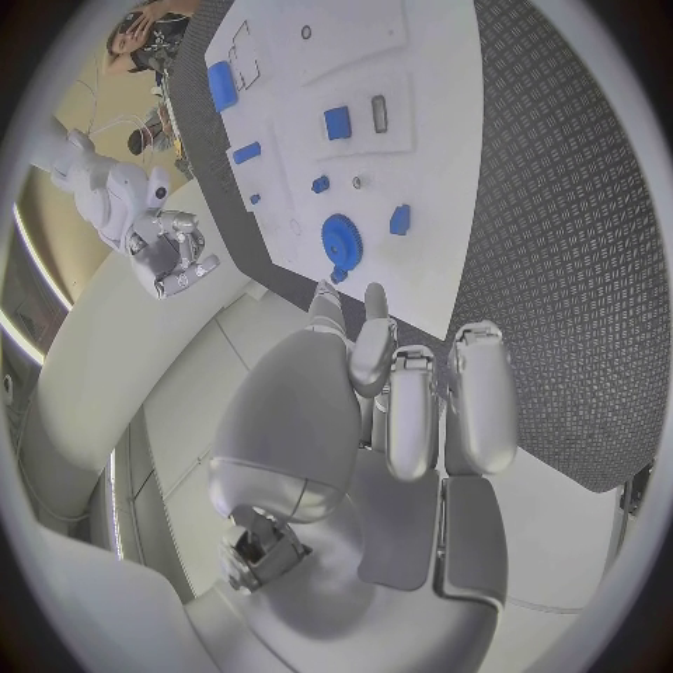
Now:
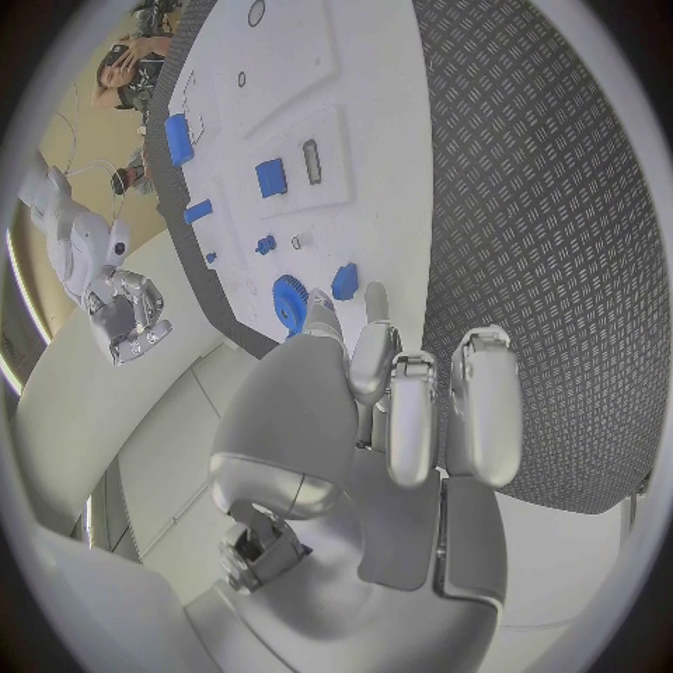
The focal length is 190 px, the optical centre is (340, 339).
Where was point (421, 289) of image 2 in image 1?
[465, 233]
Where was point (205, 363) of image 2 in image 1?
[229, 313]
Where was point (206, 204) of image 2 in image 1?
[255, 146]
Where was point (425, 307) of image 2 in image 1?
[467, 249]
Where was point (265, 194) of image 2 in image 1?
[331, 137]
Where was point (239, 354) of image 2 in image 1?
[262, 303]
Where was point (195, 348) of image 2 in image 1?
[219, 298]
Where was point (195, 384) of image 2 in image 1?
[220, 333]
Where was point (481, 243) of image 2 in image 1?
[515, 202]
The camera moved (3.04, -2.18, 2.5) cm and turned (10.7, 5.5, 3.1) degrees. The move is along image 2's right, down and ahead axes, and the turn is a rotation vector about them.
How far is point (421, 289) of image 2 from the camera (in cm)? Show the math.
In image 1: (465, 233)
Lens distortion: too large to triangulate
Depth by eye ≈ 12.5 cm
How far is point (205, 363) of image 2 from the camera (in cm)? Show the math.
In image 1: (229, 313)
Lens distortion: too large to triangulate
Depth by eye ≈ 138.2 cm
